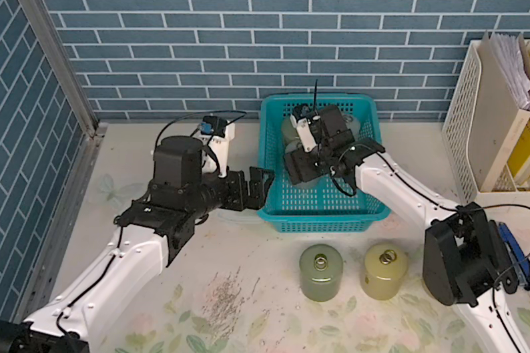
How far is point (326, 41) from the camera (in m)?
1.094
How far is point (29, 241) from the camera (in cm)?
101.4
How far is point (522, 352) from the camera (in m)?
0.677
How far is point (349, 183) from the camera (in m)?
0.829
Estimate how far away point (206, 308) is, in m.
0.927
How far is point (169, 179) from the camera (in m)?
0.652
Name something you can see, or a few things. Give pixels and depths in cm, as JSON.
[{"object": "olive green tea canister", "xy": [382, 277], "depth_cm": 88.7}, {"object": "yellow green tea canister", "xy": [320, 263], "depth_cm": 88.4}, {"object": "white fabric butterfly", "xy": [105, 183], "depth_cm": 112.1}, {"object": "beige pressure file folder", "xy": [497, 115], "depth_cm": 83.4}]
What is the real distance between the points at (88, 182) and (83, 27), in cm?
34.3
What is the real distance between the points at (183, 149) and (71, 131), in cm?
68.8
